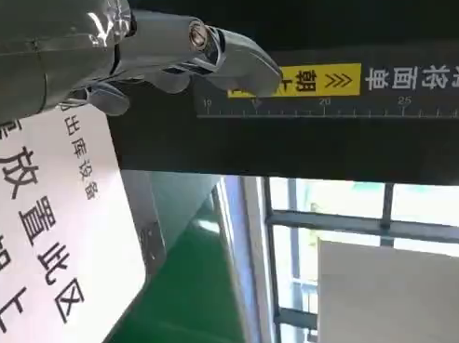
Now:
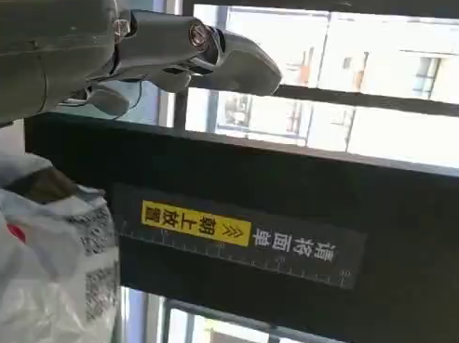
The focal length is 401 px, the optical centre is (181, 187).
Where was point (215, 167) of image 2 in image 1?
[305, 3]
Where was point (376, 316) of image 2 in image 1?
out of view
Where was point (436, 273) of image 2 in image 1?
out of view
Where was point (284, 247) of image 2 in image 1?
[409, 84]
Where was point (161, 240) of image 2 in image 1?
[254, 111]
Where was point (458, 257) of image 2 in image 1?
out of view
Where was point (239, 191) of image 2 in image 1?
[341, 26]
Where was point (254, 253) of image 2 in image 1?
[369, 100]
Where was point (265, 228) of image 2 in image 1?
[380, 65]
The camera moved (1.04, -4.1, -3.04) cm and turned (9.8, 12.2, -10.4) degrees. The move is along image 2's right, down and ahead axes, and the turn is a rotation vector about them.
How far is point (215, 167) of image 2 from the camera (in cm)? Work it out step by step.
Match in image 1: (305, 3)
Lens distortion: small
Without the rotation = (305, 3) rotated by (-9.8, -12.2, 10.4) degrees = (234, 102)
Shift in y = 102 - 167 = -65 px
Pixels from centre = 102 - 187 = -85 px
Depth = (focal length × move down - pixels from centre × move ahead) / shift = (401 × (-4.1) - (-85) × (-3.04)) / (-65) = (-1644.1 - 258.4) / (-65) = -1902.5 / (-65) = 29.3 cm
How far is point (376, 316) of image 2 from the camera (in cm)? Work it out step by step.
Match in image 1: out of view, so can't triangulate
Depth ≈ 27.5 cm
